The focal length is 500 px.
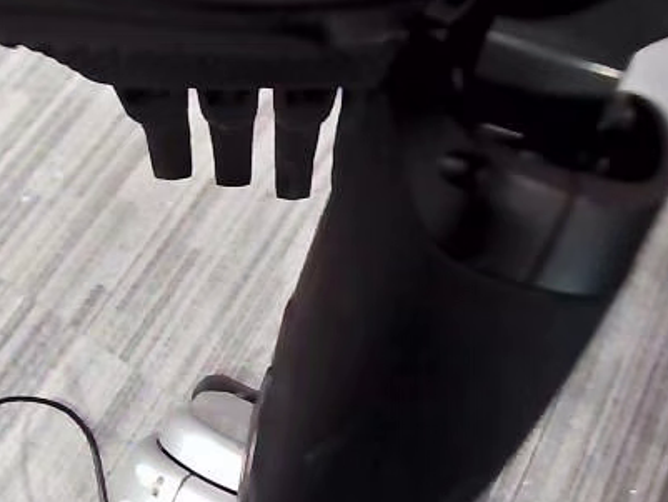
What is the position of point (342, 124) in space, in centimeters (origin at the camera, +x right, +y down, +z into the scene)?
(0.1, -1.6, 6.4)

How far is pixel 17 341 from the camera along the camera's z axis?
54.8cm

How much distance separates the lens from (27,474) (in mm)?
526

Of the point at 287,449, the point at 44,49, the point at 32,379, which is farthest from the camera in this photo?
the point at 32,379

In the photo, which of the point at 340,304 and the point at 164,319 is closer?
the point at 340,304

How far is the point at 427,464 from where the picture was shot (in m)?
0.07

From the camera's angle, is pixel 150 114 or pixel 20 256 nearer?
pixel 150 114

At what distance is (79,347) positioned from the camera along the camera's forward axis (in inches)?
21.93

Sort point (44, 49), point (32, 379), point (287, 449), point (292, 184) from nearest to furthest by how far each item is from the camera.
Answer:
point (44, 49) < point (287, 449) < point (292, 184) < point (32, 379)

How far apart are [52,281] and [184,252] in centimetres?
15.7

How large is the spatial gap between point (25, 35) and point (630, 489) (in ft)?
2.38

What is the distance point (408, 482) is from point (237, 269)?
538 mm

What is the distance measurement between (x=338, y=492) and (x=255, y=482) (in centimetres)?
1.8

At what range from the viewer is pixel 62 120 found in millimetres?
606

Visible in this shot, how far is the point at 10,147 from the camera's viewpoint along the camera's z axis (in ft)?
1.93

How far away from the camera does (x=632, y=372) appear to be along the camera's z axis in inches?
25.36

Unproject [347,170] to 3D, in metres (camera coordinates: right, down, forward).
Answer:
(0.002, -0.010, 0.063)

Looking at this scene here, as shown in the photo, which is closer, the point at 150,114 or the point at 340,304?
the point at 340,304

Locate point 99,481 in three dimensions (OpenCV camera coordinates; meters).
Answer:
(-0.253, 0.246, 0.535)

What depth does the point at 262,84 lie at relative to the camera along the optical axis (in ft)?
0.21

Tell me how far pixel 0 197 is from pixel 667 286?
0.82 meters

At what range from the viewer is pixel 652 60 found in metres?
0.60

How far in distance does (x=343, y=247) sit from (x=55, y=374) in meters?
0.59
